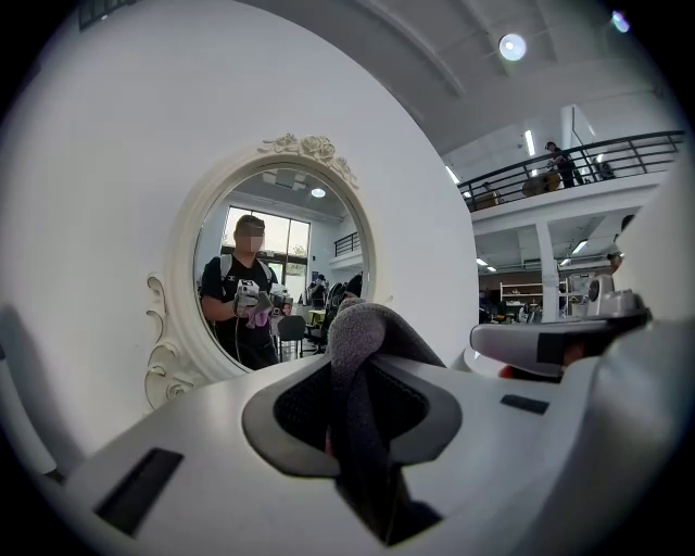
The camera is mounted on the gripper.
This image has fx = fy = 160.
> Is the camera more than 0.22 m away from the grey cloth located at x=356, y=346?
No.
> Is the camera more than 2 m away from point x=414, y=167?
No.
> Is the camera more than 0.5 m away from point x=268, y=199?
No.
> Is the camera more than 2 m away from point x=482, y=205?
Yes.
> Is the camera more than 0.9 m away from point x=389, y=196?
No.
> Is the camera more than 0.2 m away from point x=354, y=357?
No.
